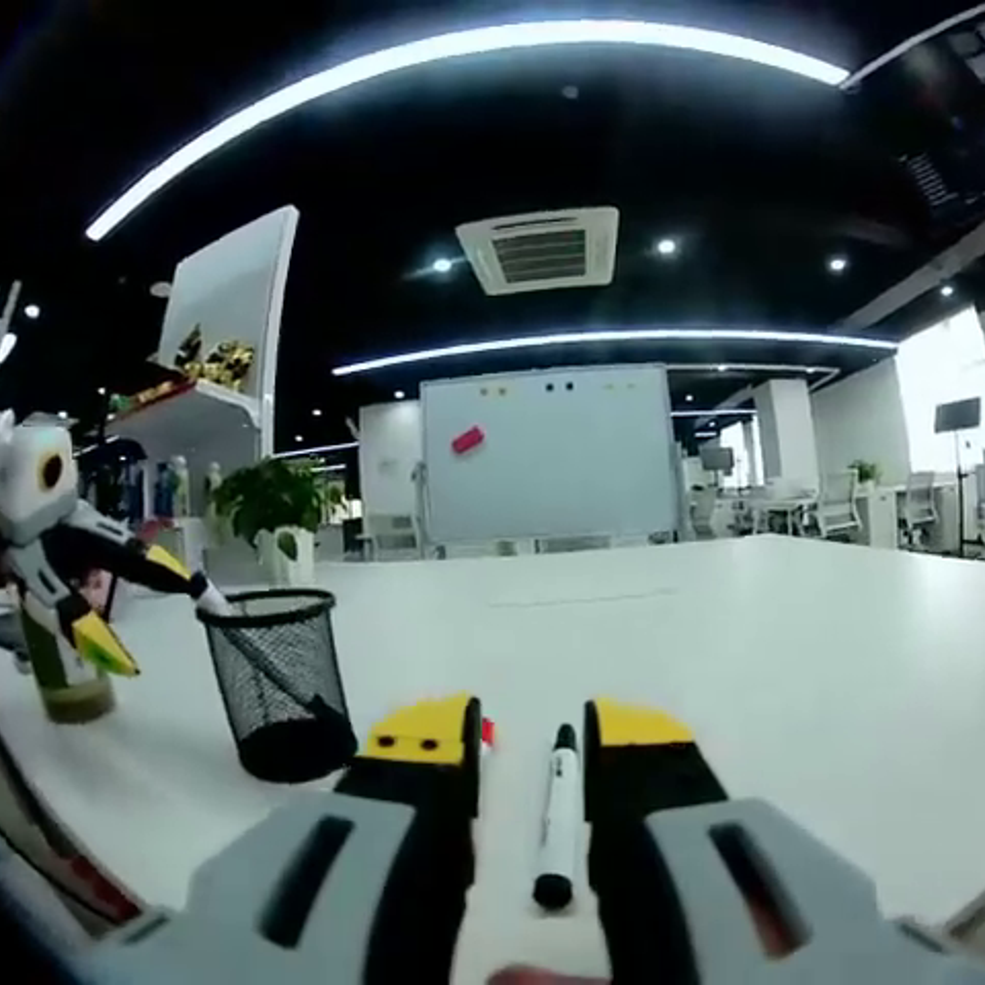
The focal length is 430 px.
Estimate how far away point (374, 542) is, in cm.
375.1
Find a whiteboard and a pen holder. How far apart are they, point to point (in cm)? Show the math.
Whiteboard: at (546, 458), depth ≈ 148.0 cm
Pen holder: at (282, 678), depth ≈ 17.7 cm
Offset across the image ≈ 26.4 cm
Depth offset = 148.0 - 17.7 = 130.3 cm
Total distance = sqrt(offset across the image^2 + depth offset^2) = sqrt(26.4^2 + 130.3^2) = 132.9 cm
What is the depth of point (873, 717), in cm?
17.0
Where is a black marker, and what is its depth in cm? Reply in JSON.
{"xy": [559, 811], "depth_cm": 14.5}
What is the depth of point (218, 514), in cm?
87.8
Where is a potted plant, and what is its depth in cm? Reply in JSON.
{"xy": [282, 503], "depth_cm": 87.7}
